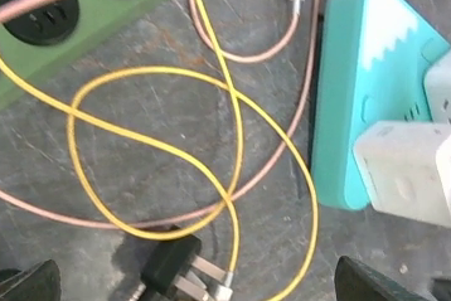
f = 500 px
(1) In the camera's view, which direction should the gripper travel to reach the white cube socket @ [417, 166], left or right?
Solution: right
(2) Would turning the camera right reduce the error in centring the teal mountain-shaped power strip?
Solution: yes
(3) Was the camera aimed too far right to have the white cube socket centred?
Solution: no
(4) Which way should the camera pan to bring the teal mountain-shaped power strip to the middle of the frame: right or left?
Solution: right
